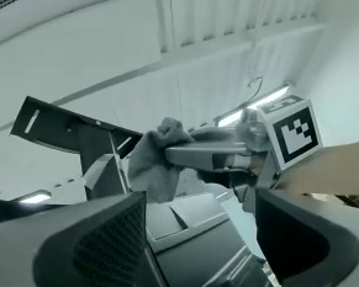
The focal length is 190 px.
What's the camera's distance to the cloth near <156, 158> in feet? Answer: approx. 0.8 feet
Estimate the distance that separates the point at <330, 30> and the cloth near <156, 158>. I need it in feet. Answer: approx. 9.7 feet
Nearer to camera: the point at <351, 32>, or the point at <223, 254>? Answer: the point at <223, 254>
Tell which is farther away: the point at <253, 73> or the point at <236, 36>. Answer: the point at <253, 73>
